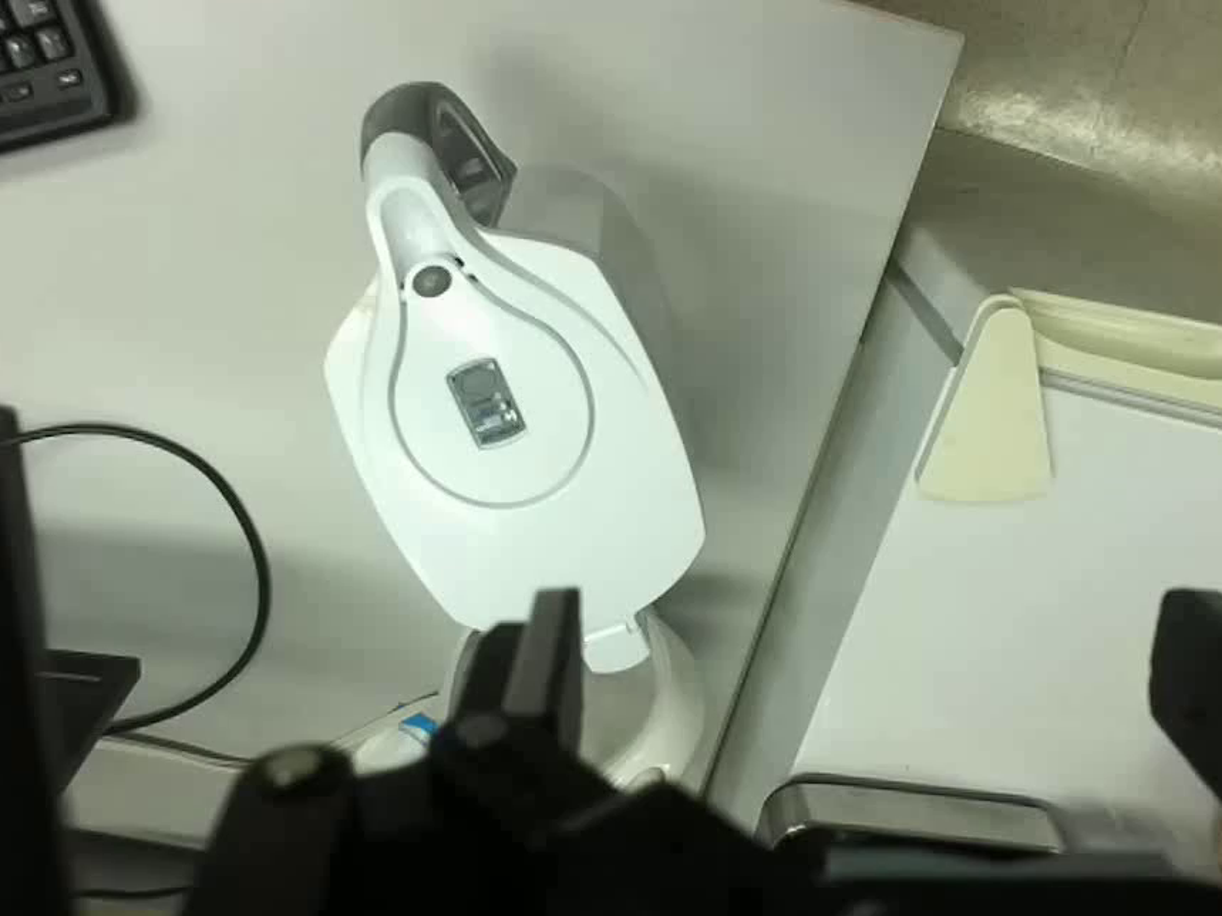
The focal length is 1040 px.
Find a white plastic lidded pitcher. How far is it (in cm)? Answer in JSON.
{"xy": [492, 413], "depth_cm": 45.9}
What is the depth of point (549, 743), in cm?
11.5
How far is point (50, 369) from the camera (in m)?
0.754
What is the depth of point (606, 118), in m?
0.673
